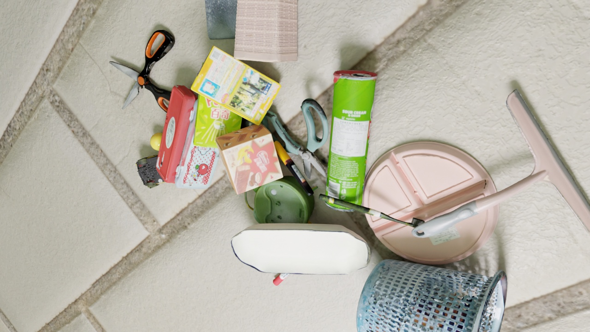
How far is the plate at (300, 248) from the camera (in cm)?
81.2
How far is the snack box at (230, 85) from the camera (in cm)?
76.3
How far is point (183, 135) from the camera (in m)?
0.828
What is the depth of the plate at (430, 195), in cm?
72.9
